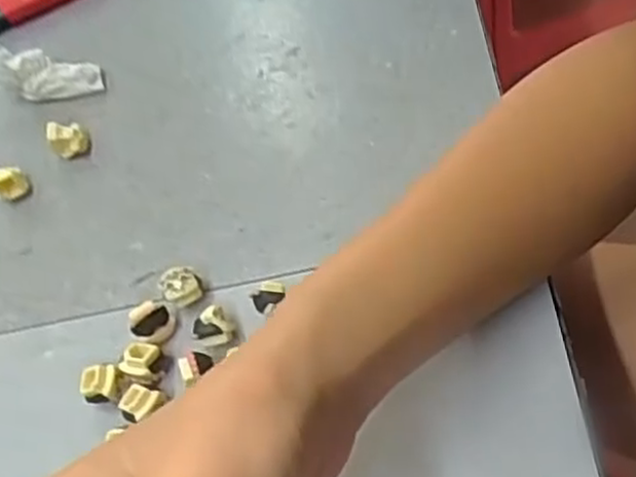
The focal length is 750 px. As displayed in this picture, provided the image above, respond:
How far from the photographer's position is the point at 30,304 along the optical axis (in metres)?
0.360

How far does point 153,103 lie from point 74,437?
16.1 cm

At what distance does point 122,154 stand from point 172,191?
0.111 ft

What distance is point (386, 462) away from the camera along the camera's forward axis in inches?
11.05

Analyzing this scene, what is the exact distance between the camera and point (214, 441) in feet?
0.652

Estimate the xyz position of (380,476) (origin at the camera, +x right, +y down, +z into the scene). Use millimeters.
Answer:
(23, 90, 279)

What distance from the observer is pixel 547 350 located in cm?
28.7

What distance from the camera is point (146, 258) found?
0.358 m

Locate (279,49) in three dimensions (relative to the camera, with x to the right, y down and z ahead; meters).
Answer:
(-0.014, -0.090, 0.400)

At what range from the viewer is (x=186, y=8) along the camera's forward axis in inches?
16.38

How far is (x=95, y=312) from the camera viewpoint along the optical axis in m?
0.351

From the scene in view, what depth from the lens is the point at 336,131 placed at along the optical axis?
14.44 inches

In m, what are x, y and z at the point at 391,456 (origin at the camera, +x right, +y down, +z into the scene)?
(0.028, 0.083, 0.281)

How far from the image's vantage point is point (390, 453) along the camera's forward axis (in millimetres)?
282

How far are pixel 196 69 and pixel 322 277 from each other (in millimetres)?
190

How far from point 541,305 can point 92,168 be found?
21.9 cm
